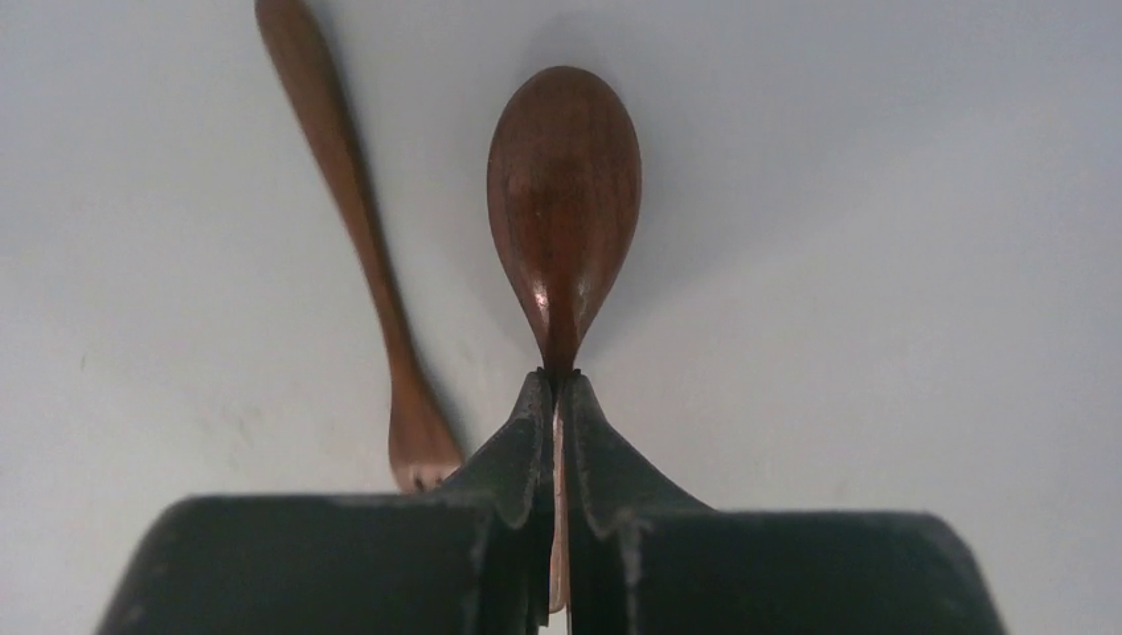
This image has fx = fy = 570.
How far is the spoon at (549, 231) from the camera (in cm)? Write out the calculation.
Real size ≈ 3.0 cm
Edges: (492, 231), (633, 231)
Size in pixels = 633 − 492 = 141 px
Distance from the camera = focal length × real size ÷ size in pixels = 570 × 3.0 ÷ 141 = 12.1 cm
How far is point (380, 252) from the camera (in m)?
0.144
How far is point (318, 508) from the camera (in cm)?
3.3
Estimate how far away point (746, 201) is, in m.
0.127
